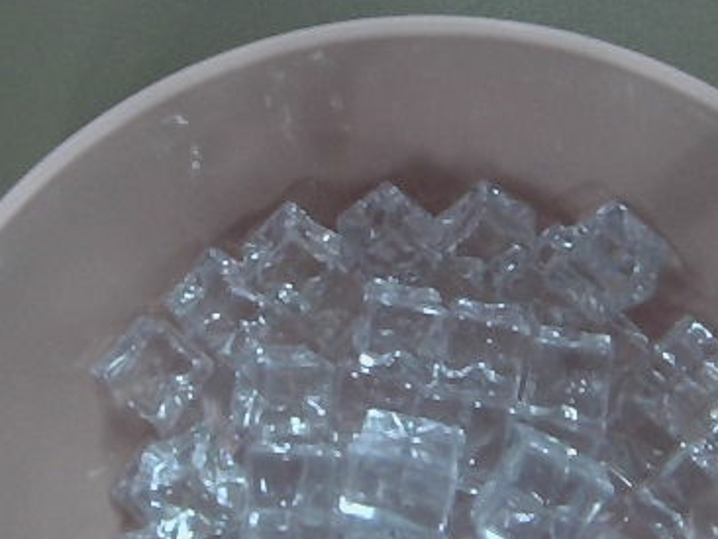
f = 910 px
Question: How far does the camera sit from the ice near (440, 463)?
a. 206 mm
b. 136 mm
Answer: a. 206 mm

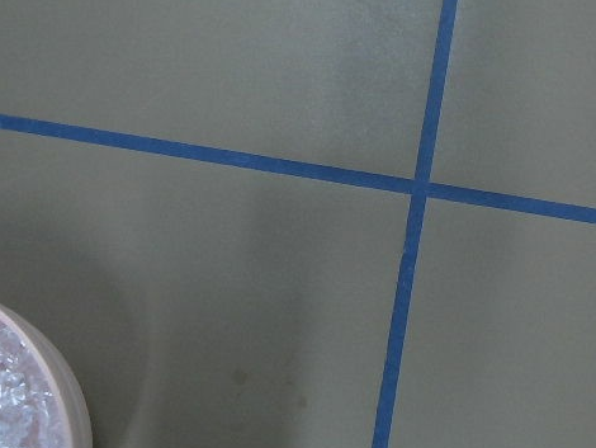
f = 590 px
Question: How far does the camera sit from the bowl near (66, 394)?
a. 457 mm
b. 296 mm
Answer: b. 296 mm

